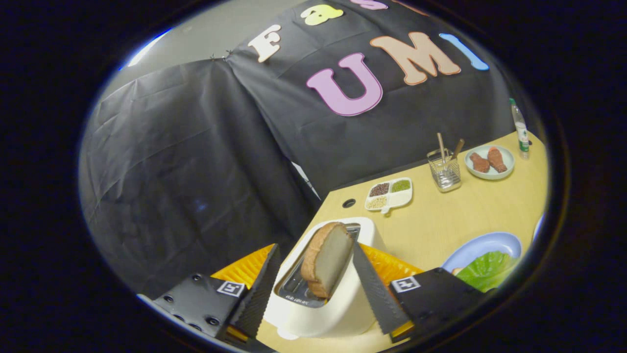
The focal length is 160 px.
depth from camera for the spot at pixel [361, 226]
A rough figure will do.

21 cm

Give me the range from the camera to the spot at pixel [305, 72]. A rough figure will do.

62 cm

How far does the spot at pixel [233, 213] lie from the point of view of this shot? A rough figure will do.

61 cm

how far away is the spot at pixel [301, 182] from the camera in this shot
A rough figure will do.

91 cm

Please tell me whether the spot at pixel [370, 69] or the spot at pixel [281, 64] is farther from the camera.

the spot at pixel [281, 64]

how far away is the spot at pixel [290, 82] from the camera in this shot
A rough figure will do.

67 cm

